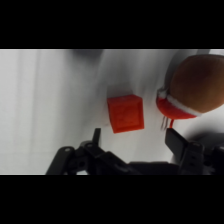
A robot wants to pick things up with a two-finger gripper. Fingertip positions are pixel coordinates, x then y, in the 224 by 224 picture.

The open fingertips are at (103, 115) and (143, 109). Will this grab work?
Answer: Yes

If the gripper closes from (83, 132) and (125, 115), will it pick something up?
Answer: No

